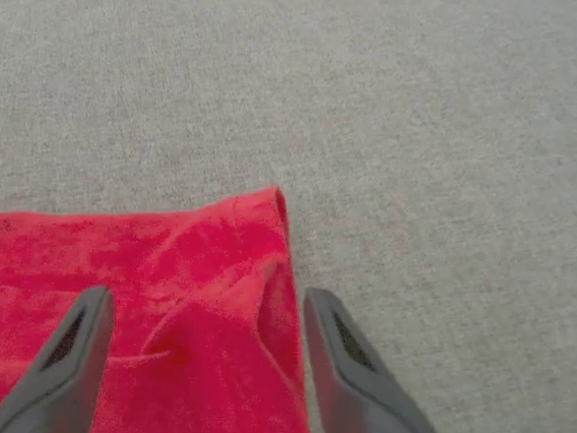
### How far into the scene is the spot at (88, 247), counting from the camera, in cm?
14.6 centimetres

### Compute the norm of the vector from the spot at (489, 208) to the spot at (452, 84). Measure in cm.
7.0 centimetres

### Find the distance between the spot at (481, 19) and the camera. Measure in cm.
27.1 centimetres

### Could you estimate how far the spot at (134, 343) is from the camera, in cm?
13.0 centimetres

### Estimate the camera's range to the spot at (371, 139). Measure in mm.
199 millimetres

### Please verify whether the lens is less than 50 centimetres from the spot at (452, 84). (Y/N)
Y

